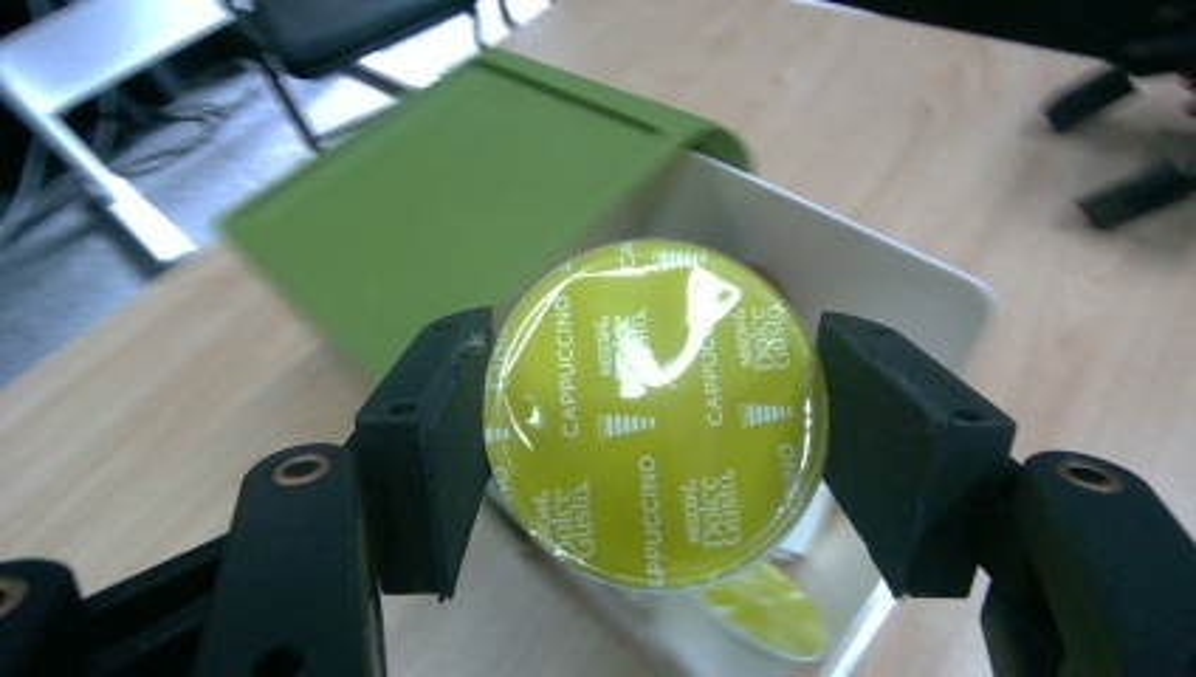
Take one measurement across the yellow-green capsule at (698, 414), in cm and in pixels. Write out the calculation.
Real size ≈ 5.1 cm
Edges: (483, 414), (825, 414)
Size in the image = 825 - 483 = 342 px
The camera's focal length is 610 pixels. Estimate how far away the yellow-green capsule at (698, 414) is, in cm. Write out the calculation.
Depth = focal length * real size / size in the image = 610 * 5.1 / 342 = 9.1 cm
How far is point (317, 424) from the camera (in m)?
0.321
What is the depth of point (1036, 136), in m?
0.365
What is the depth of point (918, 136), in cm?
38.1
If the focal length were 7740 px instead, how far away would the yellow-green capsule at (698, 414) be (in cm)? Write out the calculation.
Depth = focal length * real size / size in the image = 7740 * 5.1 / 342 = 115.4 cm
